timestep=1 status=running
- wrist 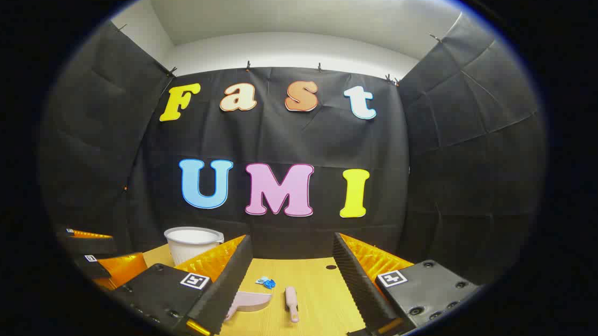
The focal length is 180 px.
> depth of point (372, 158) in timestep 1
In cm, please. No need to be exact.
approx. 95 centimetres
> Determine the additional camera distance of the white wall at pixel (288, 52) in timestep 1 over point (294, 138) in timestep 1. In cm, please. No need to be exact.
approx. 49 centimetres
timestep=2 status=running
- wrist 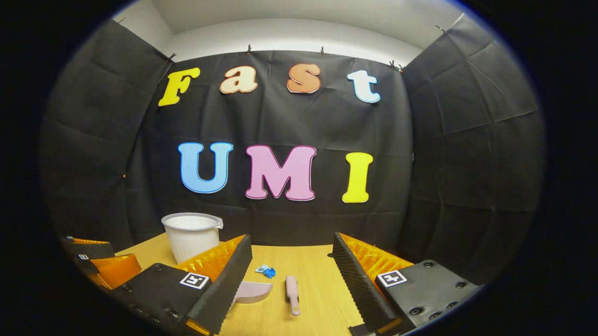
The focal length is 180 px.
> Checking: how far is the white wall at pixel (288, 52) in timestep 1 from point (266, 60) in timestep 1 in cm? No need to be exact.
approx. 55 centimetres
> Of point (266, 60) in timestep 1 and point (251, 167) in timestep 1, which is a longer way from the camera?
point (266, 60) in timestep 1
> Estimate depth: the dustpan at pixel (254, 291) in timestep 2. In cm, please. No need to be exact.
approx. 41 centimetres
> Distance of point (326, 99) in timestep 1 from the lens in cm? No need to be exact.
approx. 99 centimetres
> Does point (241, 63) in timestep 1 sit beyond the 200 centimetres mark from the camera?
nope
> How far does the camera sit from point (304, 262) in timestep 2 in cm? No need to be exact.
approx. 68 centimetres
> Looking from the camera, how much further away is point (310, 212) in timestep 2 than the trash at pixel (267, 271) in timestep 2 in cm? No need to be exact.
approx. 35 centimetres
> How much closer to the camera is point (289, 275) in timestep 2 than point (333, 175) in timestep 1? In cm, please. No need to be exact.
44 centimetres
